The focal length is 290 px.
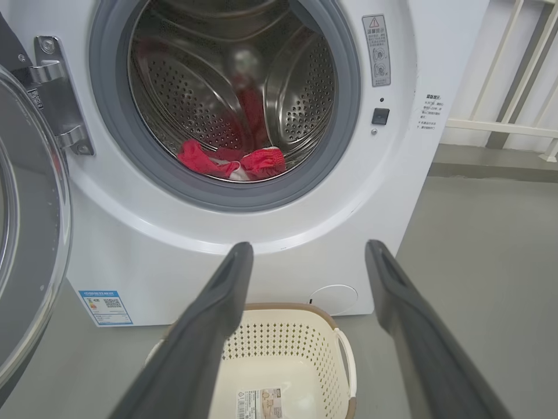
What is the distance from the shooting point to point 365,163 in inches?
15.80

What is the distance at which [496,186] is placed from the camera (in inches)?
43.20

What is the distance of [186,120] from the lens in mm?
677

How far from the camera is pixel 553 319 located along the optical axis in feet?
1.964

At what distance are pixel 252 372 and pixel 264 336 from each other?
7.0cm

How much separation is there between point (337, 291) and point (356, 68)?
397 mm

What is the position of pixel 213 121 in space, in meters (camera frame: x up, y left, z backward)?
(0.206, 0.153, -0.680)

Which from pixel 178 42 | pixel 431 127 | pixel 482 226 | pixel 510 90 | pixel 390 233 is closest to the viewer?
pixel 431 127

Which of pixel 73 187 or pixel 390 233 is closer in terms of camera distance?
pixel 73 187

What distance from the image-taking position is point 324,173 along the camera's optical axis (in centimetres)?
40.7

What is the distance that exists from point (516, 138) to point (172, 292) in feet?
5.499

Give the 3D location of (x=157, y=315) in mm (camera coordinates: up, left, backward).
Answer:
(-199, 226, -556)

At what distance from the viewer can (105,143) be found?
37.0 cm

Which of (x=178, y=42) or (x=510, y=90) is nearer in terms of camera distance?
(x=178, y=42)

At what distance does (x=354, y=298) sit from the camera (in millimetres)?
561

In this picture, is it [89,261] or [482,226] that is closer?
[89,261]

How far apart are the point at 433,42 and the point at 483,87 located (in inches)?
44.98

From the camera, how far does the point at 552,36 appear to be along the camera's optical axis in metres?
0.953

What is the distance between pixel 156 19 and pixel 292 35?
0.270 m

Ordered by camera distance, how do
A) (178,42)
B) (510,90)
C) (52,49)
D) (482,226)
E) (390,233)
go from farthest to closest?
(510,90) > (482,226) > (178,42) > (390,233) > (52,49)

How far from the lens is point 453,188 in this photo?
3.529 feet

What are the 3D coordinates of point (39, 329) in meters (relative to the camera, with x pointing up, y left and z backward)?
(-0.092, 0.184, -0.230)

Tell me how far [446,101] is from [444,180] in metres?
0.930
